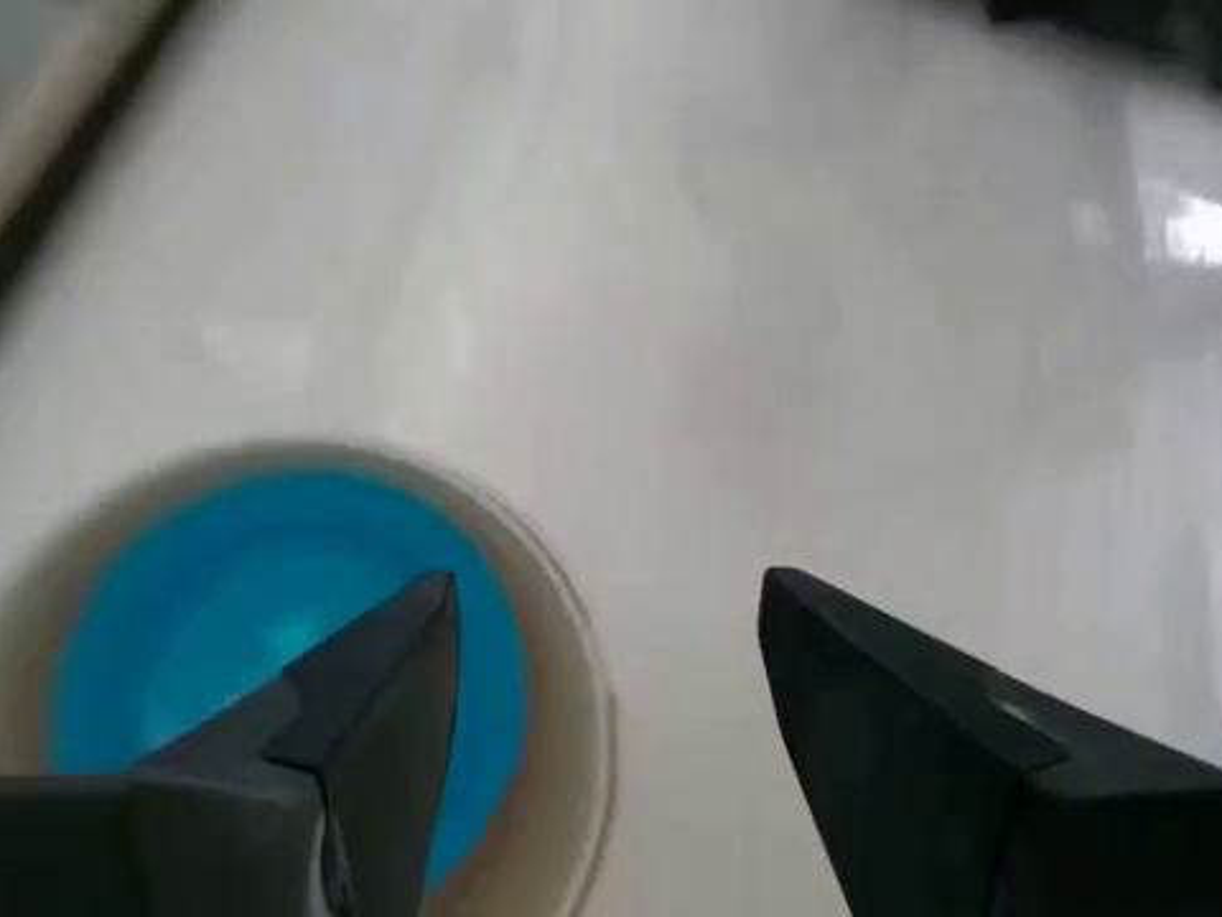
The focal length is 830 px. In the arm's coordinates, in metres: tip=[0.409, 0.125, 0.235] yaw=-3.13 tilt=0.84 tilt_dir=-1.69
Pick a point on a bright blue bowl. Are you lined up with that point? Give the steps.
Bright blue bowl: at (260, 638)
Going straight down, the gripper lands at: (483, 789)
Gap right in the picture ≈ -0.073 m
Gap up in the picture ≈ 0.035 m
Picture right, in the arm's axes = (cos(yaw), sin(yaw)) = (cos(-3.13), sin(-3.13)) = (-1.000, -0.012)
Picture up, in the arm's axes = (-sin(yaw), cos(yaw)) = (0.012, -1.000)
Move = gap right · picture right + gap up · picture up = -0.073 · (-1.000, -0.012) + 0.035 · (0.012, -1.000) = (0.073, -0.034) m
Goal = tip + move = (0.409, 0.125) + (0.073, -0.034) = (0.482, 0.091) m
Length of the move = √(0.073² + (-0.034)²) = 0.081 m
Lined up (within 0.02 m)? 0.081 ≥ 0.02, so no
